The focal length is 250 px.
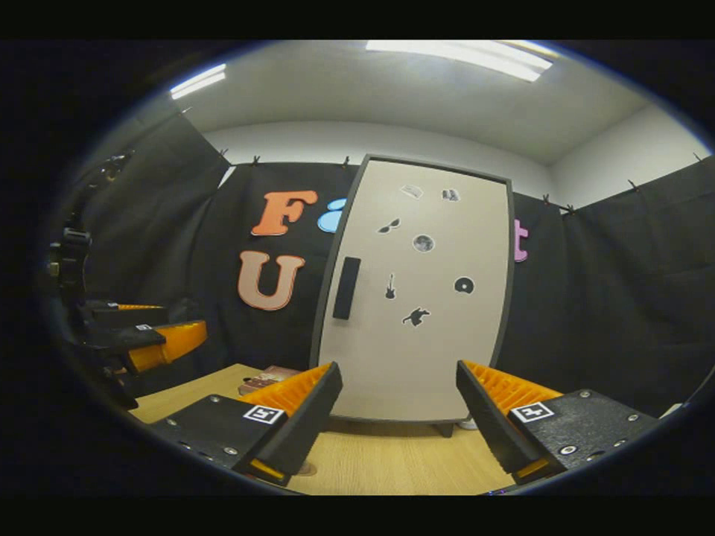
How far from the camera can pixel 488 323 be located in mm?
348

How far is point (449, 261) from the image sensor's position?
1.236 feet

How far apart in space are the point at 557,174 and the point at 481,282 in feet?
7.99

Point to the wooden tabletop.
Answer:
(396, 462)

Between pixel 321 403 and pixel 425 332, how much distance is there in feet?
0.93

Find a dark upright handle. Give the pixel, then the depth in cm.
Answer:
(346, 287), 36.7 cm

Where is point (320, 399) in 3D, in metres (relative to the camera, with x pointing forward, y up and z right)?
(0.103, -0.075, -0.022)

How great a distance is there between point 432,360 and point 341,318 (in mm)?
166

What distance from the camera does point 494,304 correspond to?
1.163 feet

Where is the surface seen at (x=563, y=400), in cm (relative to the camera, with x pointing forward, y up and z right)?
(5.1, -6.0, 7.8)

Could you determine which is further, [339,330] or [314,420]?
[339,330]

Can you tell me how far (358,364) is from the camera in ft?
1.14

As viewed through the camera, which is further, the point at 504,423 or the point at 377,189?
the point at 377,189

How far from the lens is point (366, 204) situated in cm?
40.6

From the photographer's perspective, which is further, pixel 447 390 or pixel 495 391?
pixel 447 390

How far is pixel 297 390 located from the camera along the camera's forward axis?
0.11m

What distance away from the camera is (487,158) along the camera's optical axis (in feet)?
5.57

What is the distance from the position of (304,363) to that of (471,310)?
62.2cm

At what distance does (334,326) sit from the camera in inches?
14.20
